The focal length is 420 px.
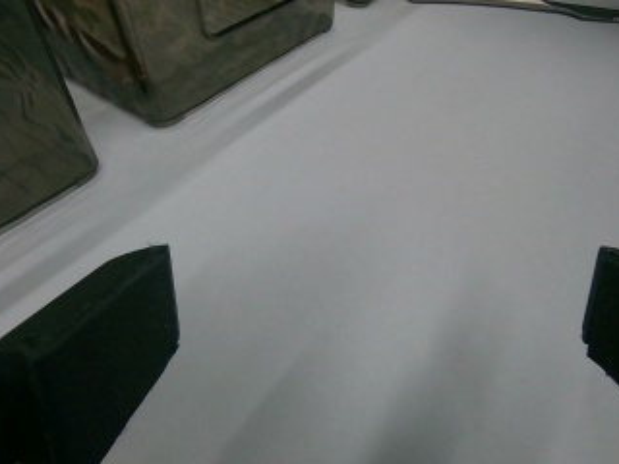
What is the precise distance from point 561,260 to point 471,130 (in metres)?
0.086

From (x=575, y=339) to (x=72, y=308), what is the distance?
0.503ft

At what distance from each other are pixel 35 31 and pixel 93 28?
46mm

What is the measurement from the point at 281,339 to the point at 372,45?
210mm

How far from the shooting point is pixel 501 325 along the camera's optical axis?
0.145 m

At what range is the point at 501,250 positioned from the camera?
0.167m

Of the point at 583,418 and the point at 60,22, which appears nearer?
the point at 583,418

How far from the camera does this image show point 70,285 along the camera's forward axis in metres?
0.152

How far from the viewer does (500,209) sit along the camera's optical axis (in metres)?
0.181

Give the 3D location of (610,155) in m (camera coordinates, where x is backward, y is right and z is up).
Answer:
(-0.207, 0.158, 0.040)

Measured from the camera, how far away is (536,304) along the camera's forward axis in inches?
5.93

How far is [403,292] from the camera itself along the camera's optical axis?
0.153 m

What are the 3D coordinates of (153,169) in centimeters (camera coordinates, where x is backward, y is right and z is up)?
(-19.2, -6.9, 2.8)

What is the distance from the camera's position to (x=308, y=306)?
0.490 ft

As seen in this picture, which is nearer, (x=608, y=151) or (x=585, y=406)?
(x=585, y=406)

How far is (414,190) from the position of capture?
18.7cm
